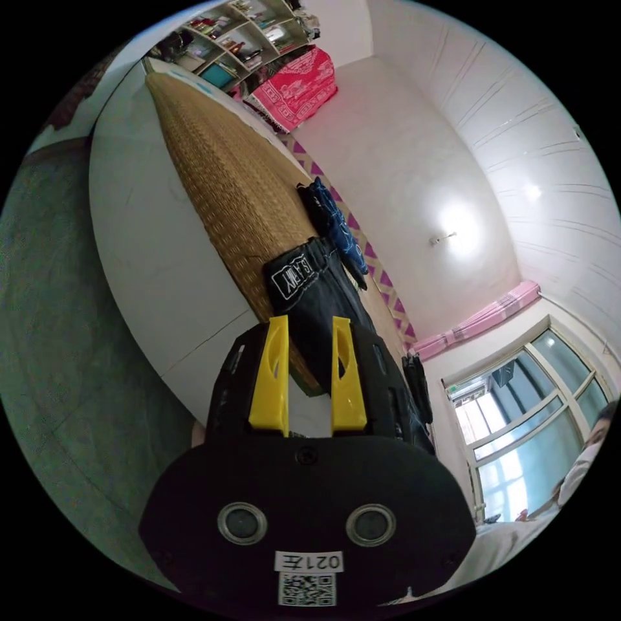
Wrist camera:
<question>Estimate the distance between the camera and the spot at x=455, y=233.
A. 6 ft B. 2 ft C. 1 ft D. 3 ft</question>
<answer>A. 6 ft</answer>
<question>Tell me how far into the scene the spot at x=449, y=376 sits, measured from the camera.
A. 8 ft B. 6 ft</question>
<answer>B. 6 ft</answer>
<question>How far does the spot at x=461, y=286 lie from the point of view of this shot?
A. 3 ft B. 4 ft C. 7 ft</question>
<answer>C. 7 ft</answer>
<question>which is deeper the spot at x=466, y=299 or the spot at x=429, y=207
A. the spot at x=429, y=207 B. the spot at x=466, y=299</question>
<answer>B. the spot at x=466, y=299</answer>
